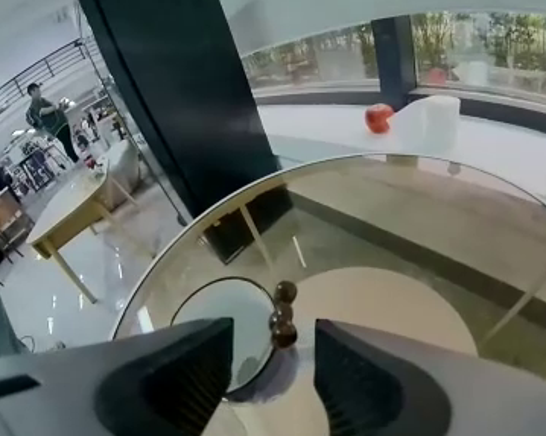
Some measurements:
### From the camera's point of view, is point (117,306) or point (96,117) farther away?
point (96,117)

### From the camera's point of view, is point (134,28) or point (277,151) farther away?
point (277,151)

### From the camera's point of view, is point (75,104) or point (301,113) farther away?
point (75,104)

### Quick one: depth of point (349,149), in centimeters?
60.1 centimeters

